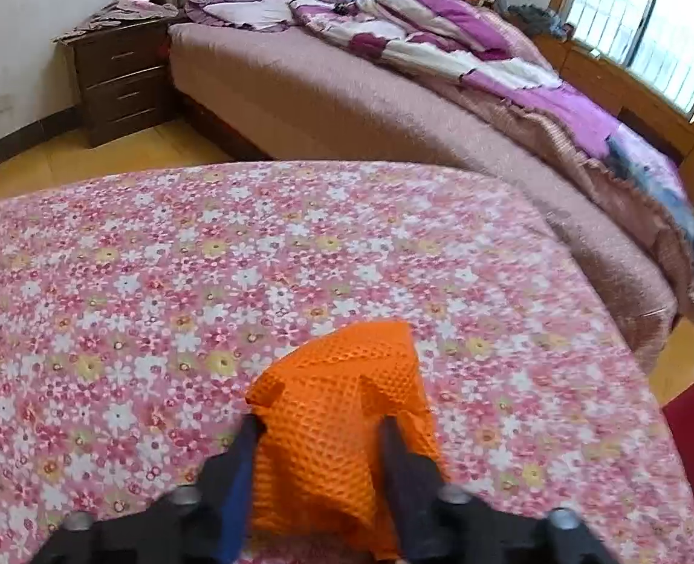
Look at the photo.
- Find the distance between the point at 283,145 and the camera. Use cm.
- 96.9 cm.
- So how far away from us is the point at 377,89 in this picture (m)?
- 0.791 m.
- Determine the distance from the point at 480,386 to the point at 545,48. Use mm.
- 3111 mm.
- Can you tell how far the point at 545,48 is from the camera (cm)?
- 214.5 cm.
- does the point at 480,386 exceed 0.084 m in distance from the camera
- Yep.
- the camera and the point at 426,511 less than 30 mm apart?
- Nope.
